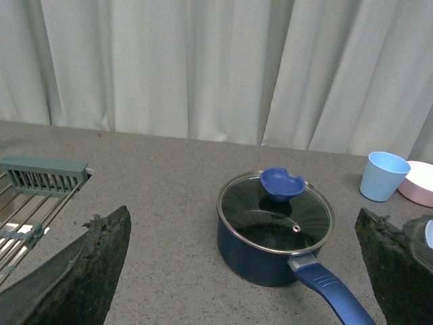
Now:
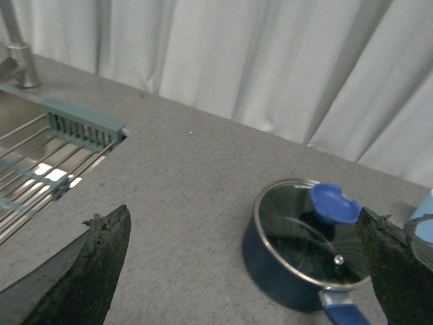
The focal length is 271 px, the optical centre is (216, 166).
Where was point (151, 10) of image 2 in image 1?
[90, 56]
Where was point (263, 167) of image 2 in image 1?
[225, 173]
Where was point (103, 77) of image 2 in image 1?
[58, 126]
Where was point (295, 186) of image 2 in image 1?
[250, 178]
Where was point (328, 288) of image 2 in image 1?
[293, 254]
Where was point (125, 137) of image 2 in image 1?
[90, 175]
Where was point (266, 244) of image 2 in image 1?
[233, 232]
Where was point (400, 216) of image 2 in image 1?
[352, 186]
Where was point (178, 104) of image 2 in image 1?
[135, 135]
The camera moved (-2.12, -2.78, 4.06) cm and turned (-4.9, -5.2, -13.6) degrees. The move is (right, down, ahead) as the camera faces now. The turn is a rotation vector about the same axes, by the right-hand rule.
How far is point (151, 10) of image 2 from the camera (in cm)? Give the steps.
Same point in image 1: (90, 56)
Lens distortion: small
Corrected for the turn = (90, 56) rotated by (4.9, 5.2, 13.6) degrees = (146, 8)
Parallax in x = 146 - 151 = -5 px, too small to triangulate
Depth ~ 59.0 cm
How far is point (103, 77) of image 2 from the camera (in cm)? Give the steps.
Same point in image 1: (58, 126)
Lens distortion: small
Corrected for the turn = (58, 126) rotated by (4.9, 5.2, 13.6) degrees = (102, 72)
Parallax in y = 72 - 77 = -5 px, too small to triangulate
Depth ~ 73.4 cm
